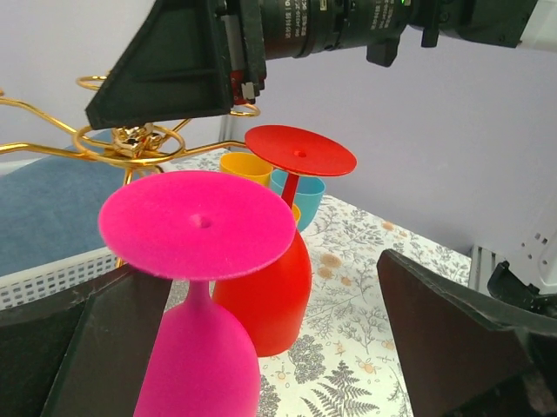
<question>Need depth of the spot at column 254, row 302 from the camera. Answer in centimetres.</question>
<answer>about 25.0 centimetres</answer>
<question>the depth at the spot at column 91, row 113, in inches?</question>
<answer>about 7.3 inches</answer>
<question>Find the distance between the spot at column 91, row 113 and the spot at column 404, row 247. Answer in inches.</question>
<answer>about 26.4 inches</answer>
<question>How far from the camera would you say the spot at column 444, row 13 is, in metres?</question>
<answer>about 0.209 metres</answer>
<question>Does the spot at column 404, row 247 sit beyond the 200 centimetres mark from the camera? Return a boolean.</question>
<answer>false</answer>
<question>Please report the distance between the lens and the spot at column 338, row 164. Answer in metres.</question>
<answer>about 0.214 metres</answer>
